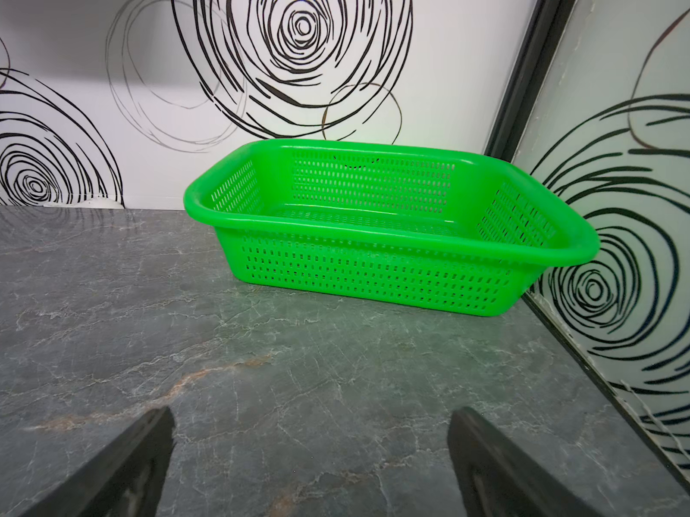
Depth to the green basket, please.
26.8 centimeters
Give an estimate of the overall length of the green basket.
34.7 centimeters
